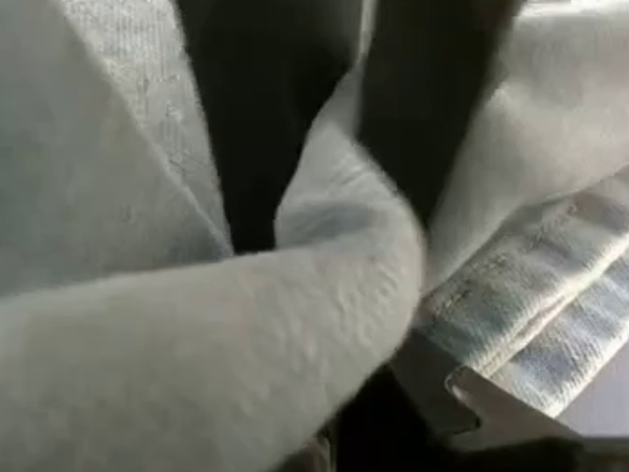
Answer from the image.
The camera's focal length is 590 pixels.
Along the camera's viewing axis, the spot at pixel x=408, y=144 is 0.067 meters out.
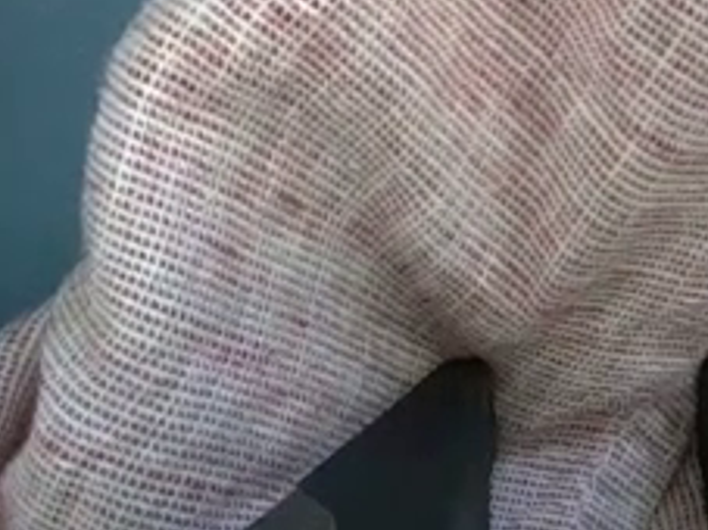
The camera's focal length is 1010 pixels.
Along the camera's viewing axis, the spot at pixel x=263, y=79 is 0.086 meters out.
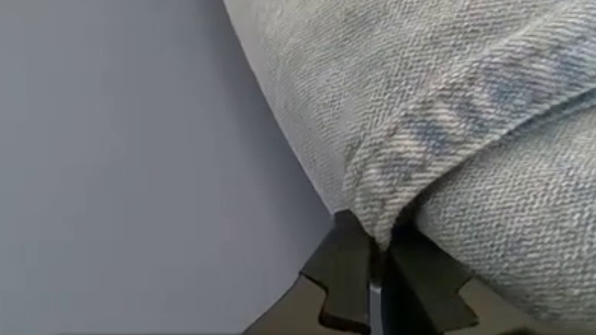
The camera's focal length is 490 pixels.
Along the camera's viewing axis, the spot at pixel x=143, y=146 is 0.171 meters out.
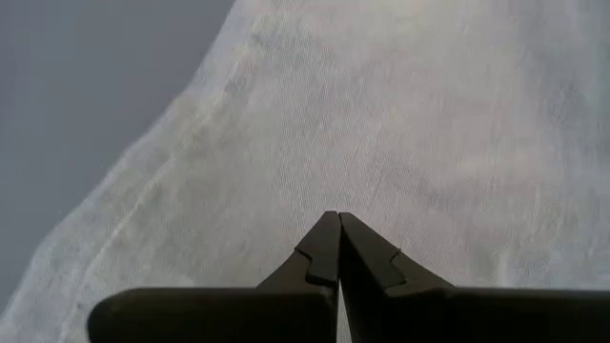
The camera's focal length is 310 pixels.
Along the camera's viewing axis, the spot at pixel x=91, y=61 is 0.189 meters out.
